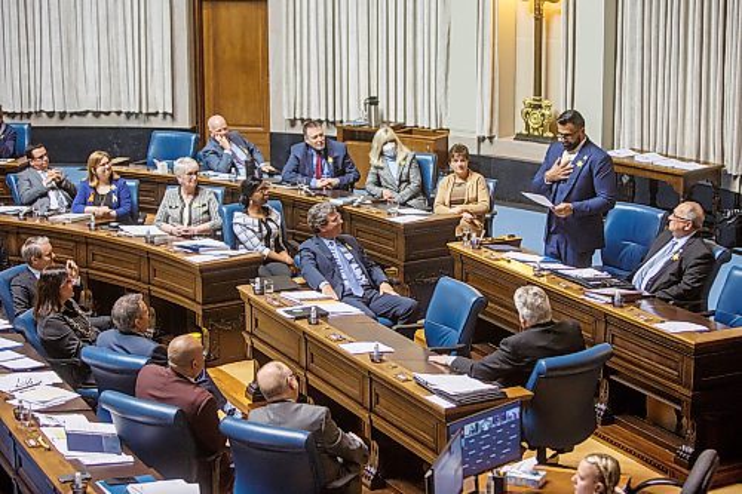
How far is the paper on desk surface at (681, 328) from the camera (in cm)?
684.4
